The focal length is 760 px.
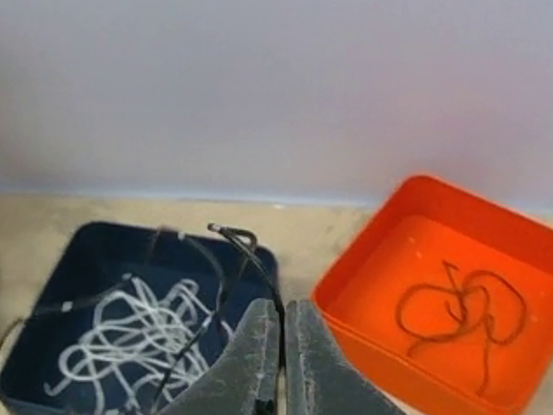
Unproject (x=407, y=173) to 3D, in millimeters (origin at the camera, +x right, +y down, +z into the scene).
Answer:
(124, -32, 721)

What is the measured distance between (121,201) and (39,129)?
0.105 metres

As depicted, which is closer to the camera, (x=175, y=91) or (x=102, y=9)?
(x=102, y=9)

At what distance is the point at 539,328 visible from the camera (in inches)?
25.07

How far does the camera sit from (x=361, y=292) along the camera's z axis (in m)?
0.672

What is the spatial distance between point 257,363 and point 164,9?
541mm

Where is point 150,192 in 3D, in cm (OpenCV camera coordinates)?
(-12.7, -1.4, 77.1)

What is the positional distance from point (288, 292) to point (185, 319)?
93mm

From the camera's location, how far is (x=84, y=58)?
65.3 cm

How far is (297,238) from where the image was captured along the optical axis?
72.0cm

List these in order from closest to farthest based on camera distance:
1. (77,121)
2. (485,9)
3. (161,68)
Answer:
(485,9) → (161,68) → (77,121)

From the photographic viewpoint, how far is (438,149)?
0.695 metres

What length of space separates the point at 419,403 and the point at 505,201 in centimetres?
24.8

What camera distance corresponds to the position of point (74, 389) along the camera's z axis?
61.0cm

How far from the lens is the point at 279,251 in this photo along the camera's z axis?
2.328 feet

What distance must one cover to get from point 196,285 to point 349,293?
13.6 centimetres

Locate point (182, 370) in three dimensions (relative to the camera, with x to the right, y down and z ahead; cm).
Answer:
(-7.6, 13.3, 61.3)

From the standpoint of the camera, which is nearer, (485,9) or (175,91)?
(485,9)

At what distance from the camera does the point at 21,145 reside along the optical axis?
0.738m

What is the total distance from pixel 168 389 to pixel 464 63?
0.358 meters

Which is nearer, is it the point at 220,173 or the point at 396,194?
the point at 396,194

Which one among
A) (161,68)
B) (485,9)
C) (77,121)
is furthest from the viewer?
(77,121)

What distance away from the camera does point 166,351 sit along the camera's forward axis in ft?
2.058
